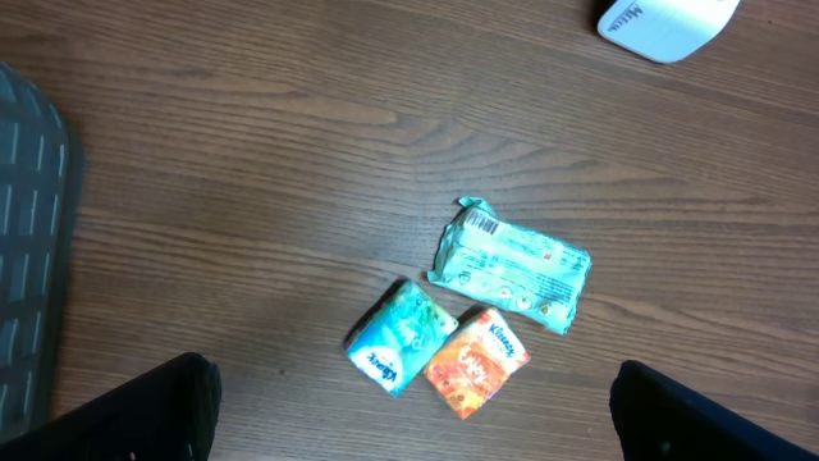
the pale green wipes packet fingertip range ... 10 inches
